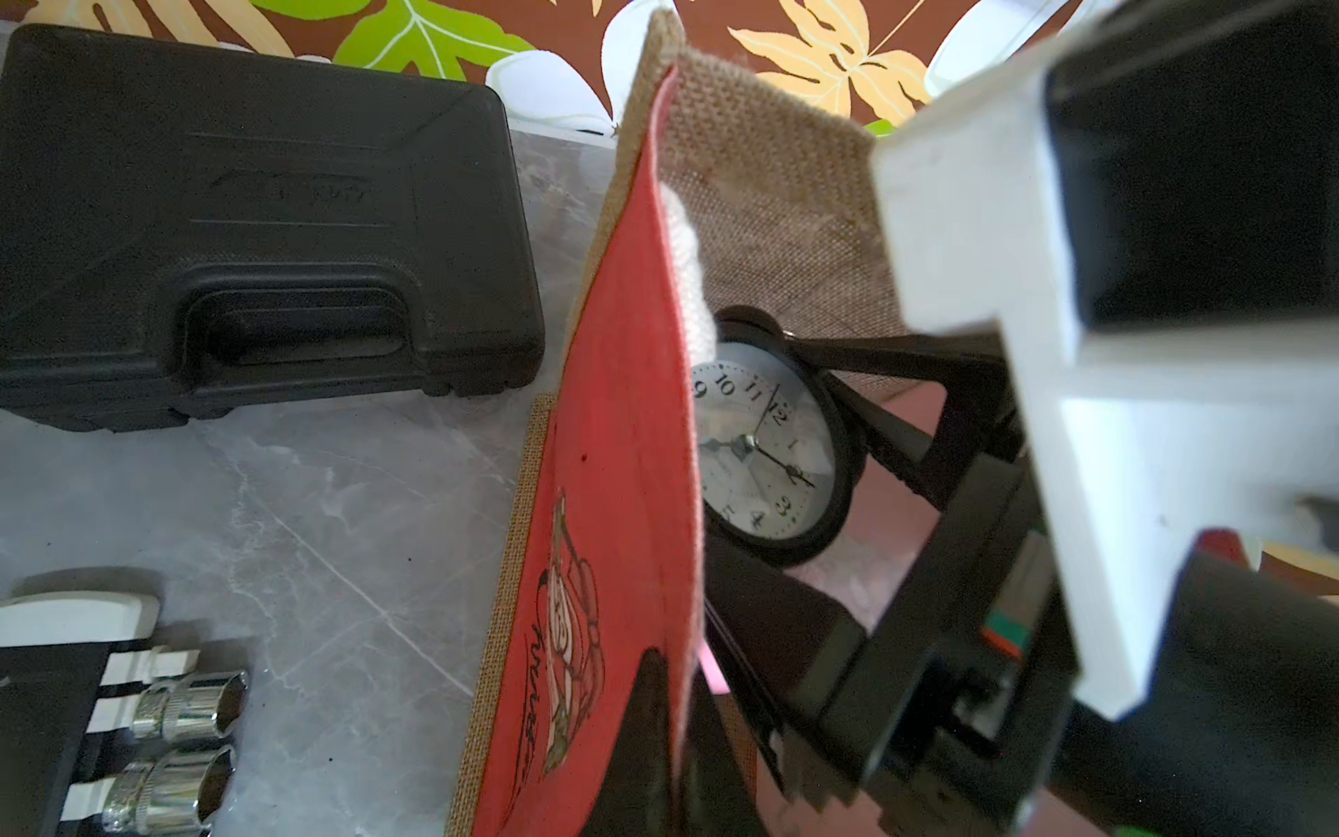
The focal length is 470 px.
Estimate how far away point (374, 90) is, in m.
0.28
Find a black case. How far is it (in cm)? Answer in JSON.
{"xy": [262, 222], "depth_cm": 23.3}
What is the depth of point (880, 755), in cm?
7.5
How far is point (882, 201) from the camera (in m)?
0.06
